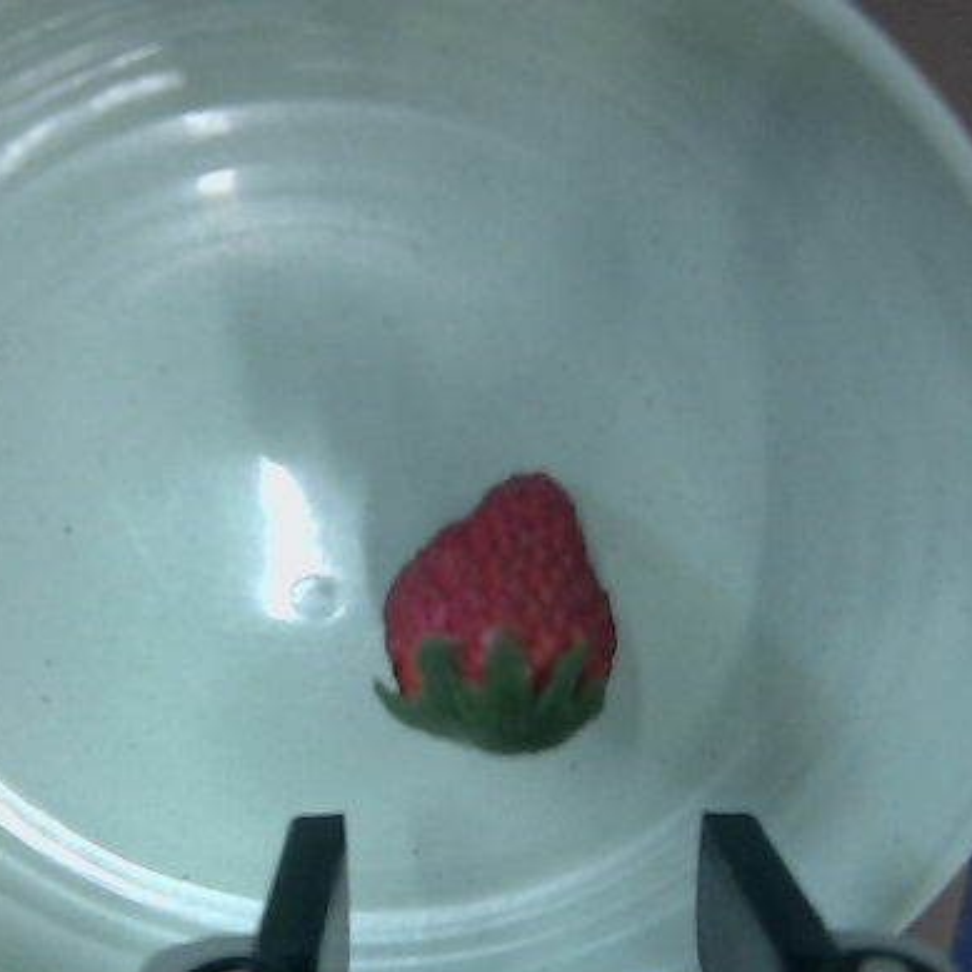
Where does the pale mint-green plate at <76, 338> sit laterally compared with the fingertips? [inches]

left 2.3

